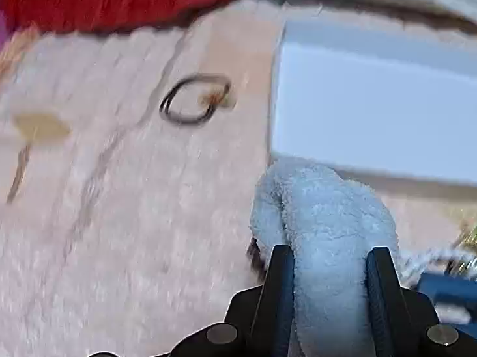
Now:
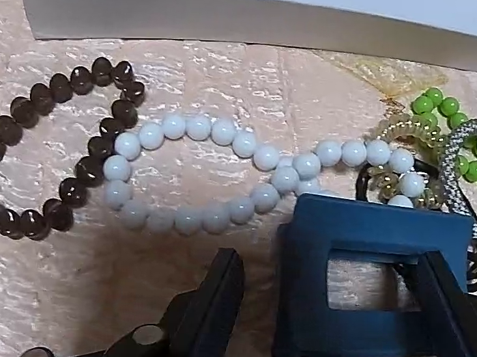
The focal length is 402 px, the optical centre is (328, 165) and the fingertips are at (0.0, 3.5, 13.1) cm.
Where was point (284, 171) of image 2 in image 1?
[413, 262]
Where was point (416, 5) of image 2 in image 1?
out of view
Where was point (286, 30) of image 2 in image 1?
[410, 189]
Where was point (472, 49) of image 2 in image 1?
out of view
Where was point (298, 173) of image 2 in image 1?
[419, 263]
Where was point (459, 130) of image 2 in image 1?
out of view
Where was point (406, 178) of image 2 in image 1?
[471, 266]
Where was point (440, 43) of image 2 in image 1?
out of view
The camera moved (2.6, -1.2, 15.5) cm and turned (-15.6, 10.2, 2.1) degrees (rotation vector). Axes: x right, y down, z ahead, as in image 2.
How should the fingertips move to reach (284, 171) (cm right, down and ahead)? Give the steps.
Match in image 1: (413, 262)
Lens distortion: too large to triangulate
Depth ≈ 14.1 cm
Right of the camera = (x − centre x) × depth / focal length = (284 − 328) × 14.1 / 402 = -1.5 cm
Down from the camera = (y − centre y) × depth / focal length = (171 − 165) × 14.1 / 402 = 0.2 cm
Offset = (right, down, depth) − fingertips = (-1.5, 0.2, 14.1) − (0.0, 3.5, 13.1) = (-1.5, -3.3, 1.0) cm
Is that point where the fingertips would close? no
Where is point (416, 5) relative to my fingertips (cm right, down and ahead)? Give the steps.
Match in image 1: out of view, so can't triangulate
Depth ≈ 22.5 cm
Right of the camera ≈ 5.3 cm
Down from the camera ≈ -9.7 cm
Offset = (right, down, depth) − fingertips = (5.3, -9.7, 22.5) − (0.0, 3.5, 13.1) = (5.3, -13.2, 9.4) cm
Is that point where the fingertips would close? no
